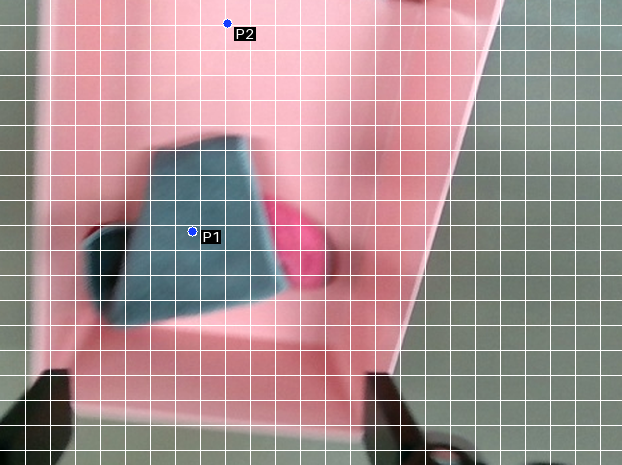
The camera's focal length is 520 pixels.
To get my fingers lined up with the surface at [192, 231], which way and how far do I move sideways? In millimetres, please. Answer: left: 35
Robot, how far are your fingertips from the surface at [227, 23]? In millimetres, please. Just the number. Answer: 281
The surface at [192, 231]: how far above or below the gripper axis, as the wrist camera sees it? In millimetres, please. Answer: up: 9
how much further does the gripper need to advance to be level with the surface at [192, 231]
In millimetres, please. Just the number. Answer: 227
